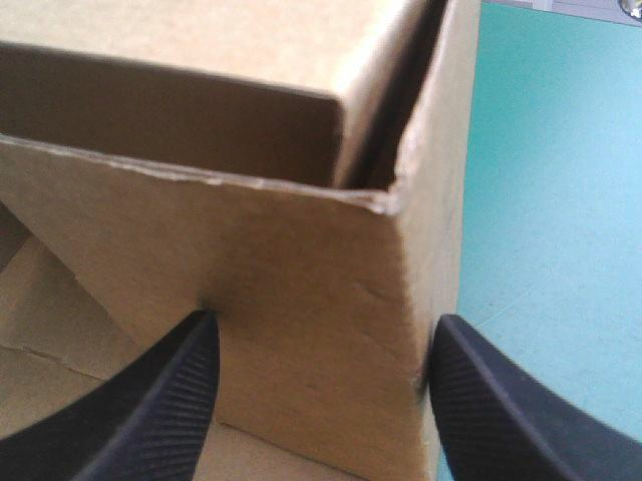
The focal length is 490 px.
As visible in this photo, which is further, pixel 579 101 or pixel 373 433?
pixel 579 101

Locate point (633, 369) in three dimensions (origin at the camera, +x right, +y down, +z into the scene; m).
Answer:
(0.148, 0.072, 0.235)

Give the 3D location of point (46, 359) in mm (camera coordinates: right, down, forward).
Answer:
(-152, 79, 279)

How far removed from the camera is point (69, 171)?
3.69 inches

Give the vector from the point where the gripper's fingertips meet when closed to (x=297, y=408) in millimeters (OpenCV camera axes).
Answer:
(-9, 32, 45)

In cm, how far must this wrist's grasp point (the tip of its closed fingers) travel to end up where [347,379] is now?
1.2

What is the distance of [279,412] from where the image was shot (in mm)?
181

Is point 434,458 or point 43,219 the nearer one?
point 43,219

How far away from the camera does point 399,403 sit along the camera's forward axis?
0.127 metres

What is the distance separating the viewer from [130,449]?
70mm

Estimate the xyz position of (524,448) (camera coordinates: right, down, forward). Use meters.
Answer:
(0.029, 0.033, 0.072)

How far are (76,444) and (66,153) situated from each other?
0.161 feet

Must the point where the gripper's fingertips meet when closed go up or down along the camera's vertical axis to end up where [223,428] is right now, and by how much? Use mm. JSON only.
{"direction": "down", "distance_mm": 69}

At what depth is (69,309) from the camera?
11.76 inches

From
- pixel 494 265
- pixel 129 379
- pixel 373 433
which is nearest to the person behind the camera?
pixel 129 379

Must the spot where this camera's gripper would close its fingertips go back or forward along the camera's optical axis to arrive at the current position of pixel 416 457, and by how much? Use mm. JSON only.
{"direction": "forward", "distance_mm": 39}

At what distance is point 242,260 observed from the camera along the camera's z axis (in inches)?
3.77

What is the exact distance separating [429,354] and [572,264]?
0.195 meters

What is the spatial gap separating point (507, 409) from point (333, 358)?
4.8 cm

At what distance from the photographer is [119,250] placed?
0.116 meters

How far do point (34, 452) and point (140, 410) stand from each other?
1.6 centimetres

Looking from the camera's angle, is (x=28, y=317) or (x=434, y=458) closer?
(x=434, y=458)

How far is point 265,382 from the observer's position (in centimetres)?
15.8

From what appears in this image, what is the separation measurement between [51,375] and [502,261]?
258 millimetres

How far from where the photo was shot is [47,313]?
0.299m

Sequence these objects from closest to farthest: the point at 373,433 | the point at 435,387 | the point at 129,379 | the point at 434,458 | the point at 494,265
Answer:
1. the point at 129,379
2. the point at 435,387
3. the point at 373,433
4. the point at 434,458
5. the point at 494,265

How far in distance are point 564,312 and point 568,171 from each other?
10.7cm
